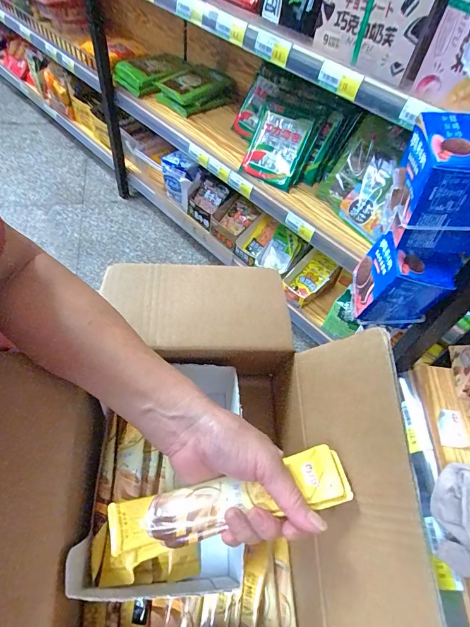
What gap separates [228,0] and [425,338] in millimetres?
690

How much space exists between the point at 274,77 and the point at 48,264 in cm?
81.5

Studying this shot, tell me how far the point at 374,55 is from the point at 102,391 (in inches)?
23.83

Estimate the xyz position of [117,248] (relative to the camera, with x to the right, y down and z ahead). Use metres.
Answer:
(-0.403, -0.223, 1.223)

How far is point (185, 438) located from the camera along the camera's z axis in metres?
0.266

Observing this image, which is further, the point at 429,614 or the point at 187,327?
the point at 187,327

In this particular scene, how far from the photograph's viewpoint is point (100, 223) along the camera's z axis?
126.1 centimetres

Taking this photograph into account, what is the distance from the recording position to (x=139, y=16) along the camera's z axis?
1189 millimetres

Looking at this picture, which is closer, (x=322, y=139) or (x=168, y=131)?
(x=322, y=139)

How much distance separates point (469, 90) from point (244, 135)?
57.3cm

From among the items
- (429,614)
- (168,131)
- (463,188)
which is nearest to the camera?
(429,614)

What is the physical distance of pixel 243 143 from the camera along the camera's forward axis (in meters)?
0.936

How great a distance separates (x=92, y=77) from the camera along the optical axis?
111.0 cm

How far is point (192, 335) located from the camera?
0.359 metres

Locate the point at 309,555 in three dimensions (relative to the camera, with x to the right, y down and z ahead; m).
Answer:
(0.078, 0.255, 0.377)

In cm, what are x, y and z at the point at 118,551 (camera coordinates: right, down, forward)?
(-8.8, 17.9, 26.9)

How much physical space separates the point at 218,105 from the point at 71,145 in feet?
2.625

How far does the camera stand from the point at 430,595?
22.2 cm

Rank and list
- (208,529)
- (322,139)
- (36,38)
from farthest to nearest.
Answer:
(36,38) → (322,139) → (208,529)

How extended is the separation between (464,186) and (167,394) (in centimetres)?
33.4

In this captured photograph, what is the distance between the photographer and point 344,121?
0.778 metres

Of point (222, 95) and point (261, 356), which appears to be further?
point (222, 95)

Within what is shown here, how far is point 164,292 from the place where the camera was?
1.260 feet
